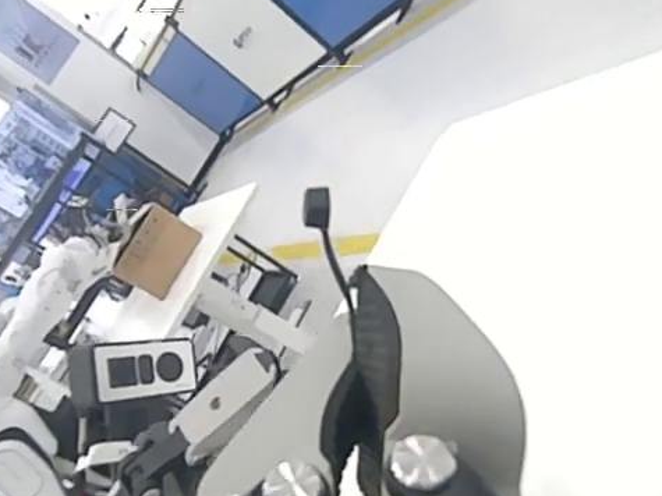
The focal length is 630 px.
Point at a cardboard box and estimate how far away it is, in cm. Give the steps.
Position in the image: (160, 241)
Edges: (134, 286), (177, 219)
Span in the image = sqrt((177 - 134)^2 + (286 - 219)^2) = 80 px
Actual span: about 22.1 cm
Distance from the camera = focal length * actual span / span in the image = 630 * 22.1 / 80 = 174.0 cm
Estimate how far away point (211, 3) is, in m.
4.138
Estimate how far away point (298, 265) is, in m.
2.738
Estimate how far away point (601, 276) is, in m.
0.440
